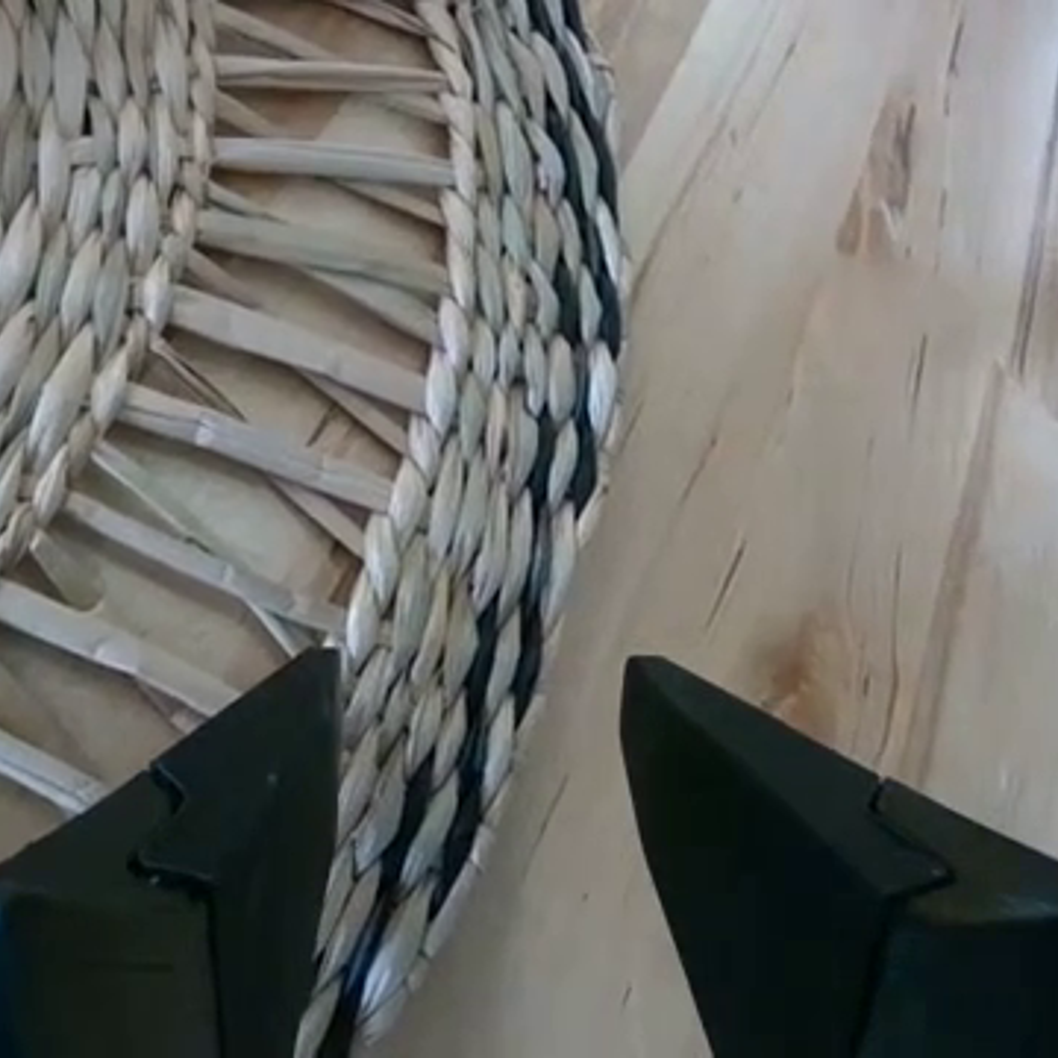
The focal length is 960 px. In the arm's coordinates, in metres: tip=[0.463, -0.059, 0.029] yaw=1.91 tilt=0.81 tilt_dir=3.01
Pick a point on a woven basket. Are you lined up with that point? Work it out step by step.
Woven basket: pixel (45, 327)
Spot straight below the gripper: (457, 720)
Gap right in the picture ≈ -0.053 m
Gap up in the picture ≈ 0.042 m
Picture right, in the arm's axes = (cos(yaw), sin(yaw)) = (cos(1.91), sin(1.91)) = (-0.333, 0.943)
Picture up, in the arm's axes = (-sin(yaw), cos(yaw)) = (-0.943, -0.333)
Move = gap right × picture right + gap up × picture up = -0.053 × (-0.333, 0.943) + 0.042 × (-0.943, -0.333) = (-0.022, -0.064) m
New position = tip + move = (0.463, -0.059) + (-0.022, -0.064) = (0.441, -0.123) m
Distance to move = √((-0.022)² + (-0.064)²) = 0.068 m
Lined up (within 0.02 m)? 0.068 ≥ 0.02, so no
